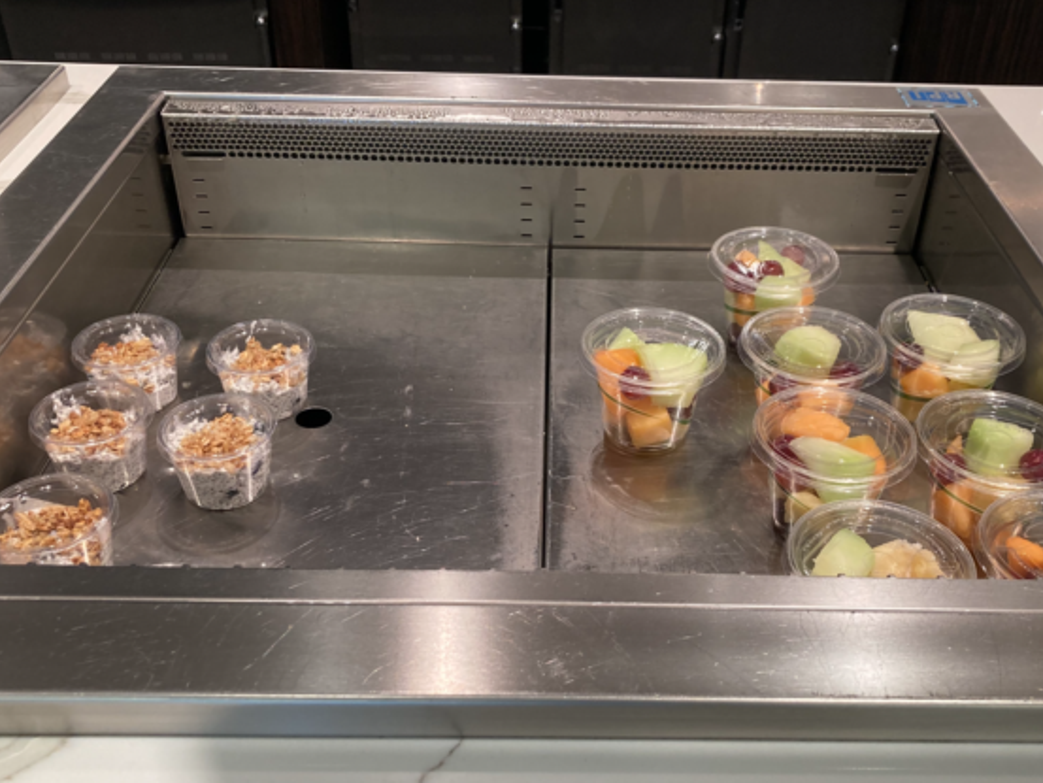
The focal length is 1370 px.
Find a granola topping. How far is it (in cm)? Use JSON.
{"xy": [55, 531], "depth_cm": 79.7}
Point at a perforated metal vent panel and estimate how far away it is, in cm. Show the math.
Position in the image: (559, 138)
Edge pixels: (168, 133), (932, 144)
Apparent span = √((932 - 168)² + (144 - 133)²) = 764 px
True span ≈ 58.6 cm
Depth = focal length × true span / apparent span = 1370 × 58.6 / 764 = 105.1 cm
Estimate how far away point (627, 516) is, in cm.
86.6
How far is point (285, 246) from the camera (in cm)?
110.0
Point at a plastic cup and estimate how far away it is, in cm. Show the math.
Position in the image: (877, 534)
Edge pixels: (793, 527), (968, 551)
Apparent span = √((968 - 793)² + (551 - 527)²) = 177 px
True span ≈ 10.2 cm
Depth = focal length × true span / apparent span = 1370 × 10.2 / 177 = 78.9 cm
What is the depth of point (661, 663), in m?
0.640
